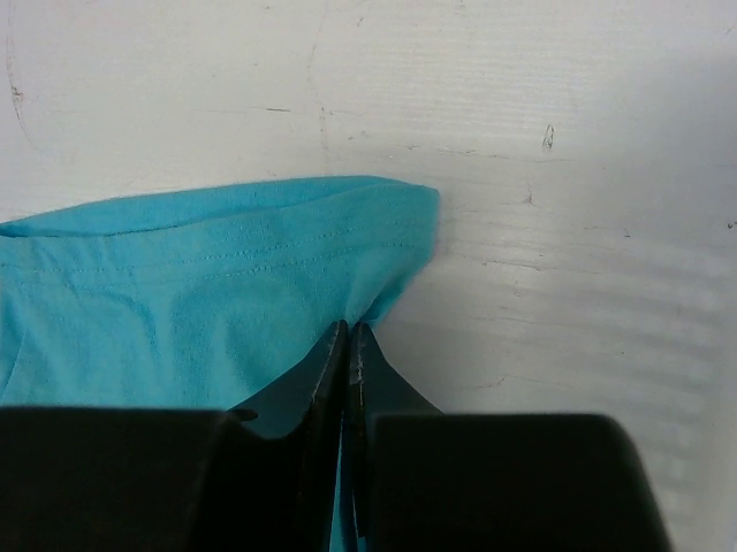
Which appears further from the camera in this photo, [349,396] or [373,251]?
[373,251]

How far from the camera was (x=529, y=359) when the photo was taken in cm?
14.2

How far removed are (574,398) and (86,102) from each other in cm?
19.8

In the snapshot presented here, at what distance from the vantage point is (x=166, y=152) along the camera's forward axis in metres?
0.159

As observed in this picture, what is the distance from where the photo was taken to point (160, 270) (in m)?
0.160

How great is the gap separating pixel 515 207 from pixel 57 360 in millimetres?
177

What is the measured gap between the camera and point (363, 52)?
0.476 feet

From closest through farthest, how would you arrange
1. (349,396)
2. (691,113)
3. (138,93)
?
(349,396), (691,113), (138,93)

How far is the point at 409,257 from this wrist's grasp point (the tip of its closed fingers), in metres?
0.032

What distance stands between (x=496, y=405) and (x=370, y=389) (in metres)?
0.070

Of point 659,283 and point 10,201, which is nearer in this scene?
point 659,283

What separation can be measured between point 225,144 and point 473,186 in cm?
8.6

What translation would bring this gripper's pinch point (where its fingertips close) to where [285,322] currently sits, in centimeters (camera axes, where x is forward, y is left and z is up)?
(0.6, 2.3, 0.3)

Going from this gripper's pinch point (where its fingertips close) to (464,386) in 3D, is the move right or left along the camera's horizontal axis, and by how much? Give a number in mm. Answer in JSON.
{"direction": "right", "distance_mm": 37}

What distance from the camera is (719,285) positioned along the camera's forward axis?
0.131m

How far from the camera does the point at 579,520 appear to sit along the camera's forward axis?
0.030 m

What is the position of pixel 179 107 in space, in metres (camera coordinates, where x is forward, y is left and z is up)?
(0.157, 0.067, 0.062)

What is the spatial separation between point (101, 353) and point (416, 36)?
159mm

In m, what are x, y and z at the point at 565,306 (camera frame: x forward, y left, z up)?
(0.139, -0.061, -0.007)

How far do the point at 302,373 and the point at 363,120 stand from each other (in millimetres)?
87

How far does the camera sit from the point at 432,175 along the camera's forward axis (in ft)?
0.471

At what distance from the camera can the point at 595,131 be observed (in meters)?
0.134

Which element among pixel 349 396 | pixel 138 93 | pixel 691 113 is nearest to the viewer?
pixel 349 396

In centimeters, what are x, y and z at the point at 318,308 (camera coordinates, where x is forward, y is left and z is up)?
(15.3, 1.7, -0.9)

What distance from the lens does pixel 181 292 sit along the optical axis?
15.9cm

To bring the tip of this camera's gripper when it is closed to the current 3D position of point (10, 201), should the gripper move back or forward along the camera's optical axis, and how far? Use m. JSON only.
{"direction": "forward", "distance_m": 0.022}

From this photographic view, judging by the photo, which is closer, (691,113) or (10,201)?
(691,113)
